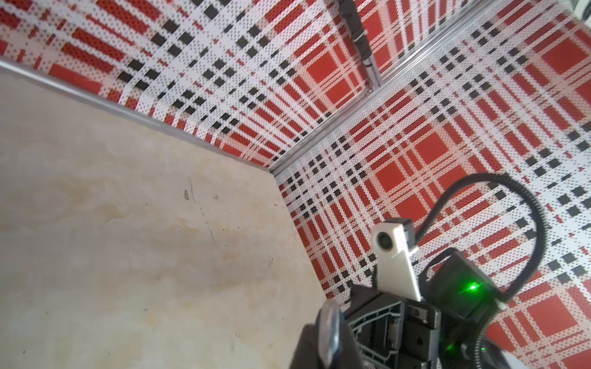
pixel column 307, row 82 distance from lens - 70.0 centimeters
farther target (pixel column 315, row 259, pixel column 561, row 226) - Pixel column 315, row 259
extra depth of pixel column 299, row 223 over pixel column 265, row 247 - 25.6 centimeters
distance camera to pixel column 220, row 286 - 46.3 centimeters
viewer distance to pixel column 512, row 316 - 54.7 centimeters
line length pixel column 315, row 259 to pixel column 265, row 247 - 26.2 centimeters
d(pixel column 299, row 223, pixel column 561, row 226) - 71.7 centimeters
